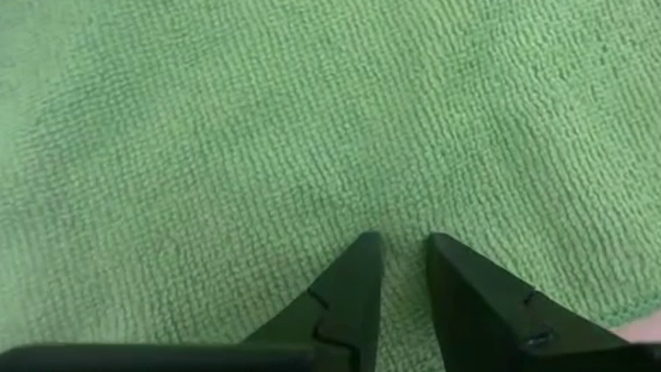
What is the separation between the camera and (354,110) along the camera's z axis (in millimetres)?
119

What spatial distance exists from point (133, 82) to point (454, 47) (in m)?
0.09

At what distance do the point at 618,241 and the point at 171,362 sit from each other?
10.7 centimetres

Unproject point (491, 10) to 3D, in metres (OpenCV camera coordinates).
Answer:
(0.043, -0.047, 0.118)

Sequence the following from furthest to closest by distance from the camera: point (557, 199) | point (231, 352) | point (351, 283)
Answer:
1. point (557, 199)
2. point (351, 283)
3. point (231, 352)

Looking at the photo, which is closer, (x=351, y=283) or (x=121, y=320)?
(x=351, y=283)

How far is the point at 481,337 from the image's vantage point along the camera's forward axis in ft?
0.23

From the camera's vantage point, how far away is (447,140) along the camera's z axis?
0.11 meters

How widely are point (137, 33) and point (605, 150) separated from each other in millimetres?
128

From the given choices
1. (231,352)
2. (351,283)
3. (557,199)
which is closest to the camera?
(231,352)

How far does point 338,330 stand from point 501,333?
0.02 meters

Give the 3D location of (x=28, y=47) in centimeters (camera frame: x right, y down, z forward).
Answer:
(-8.3, -3.8, 13.0)

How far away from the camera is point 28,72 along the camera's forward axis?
0.420 ft

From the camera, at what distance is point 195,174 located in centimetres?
12.0

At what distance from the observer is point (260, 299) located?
11.4 cm

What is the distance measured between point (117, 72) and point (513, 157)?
10.7 centimetres

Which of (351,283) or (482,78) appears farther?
(482,78)

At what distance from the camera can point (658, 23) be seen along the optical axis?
0.12m

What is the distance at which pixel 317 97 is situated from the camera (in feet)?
0.40

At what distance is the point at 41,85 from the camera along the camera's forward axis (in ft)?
0.42

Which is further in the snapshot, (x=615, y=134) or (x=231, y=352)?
(x=615, y=134)

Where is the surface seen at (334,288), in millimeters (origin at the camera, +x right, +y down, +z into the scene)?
(1, 17, 76)
